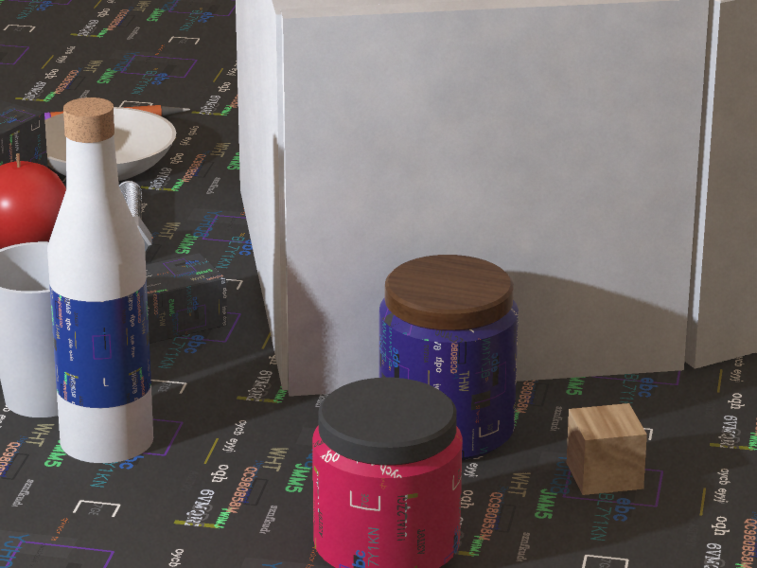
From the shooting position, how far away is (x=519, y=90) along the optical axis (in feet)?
5.008

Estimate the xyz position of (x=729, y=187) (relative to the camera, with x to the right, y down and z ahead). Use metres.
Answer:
(0.230, -0.063, 1.580)

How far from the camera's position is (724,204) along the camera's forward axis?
1584 millimetres

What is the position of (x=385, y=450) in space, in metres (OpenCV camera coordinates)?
(0.004, 0.094, 1.363)

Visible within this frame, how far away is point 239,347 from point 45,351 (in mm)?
164

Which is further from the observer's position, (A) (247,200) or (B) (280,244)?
(A) (247,200)

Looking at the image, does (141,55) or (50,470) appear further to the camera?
(141,55)

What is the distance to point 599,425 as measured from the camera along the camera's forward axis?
149.1 centimetres

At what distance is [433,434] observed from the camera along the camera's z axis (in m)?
1.372

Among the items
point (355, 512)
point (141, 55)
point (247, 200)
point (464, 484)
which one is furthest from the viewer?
point (141, 55)

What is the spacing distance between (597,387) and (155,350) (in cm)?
30.5

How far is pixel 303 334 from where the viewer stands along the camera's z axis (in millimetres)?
1583

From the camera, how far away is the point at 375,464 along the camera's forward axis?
4.493ft

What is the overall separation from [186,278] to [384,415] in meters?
0.324

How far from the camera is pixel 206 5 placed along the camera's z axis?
2272 millimetres

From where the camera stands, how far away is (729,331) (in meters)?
1.633

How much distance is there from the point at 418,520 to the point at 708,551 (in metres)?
0.183

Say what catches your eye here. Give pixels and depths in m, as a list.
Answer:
- jar [387, 475]: 1.368 m
- bottle [98, 299]: 1.473 m
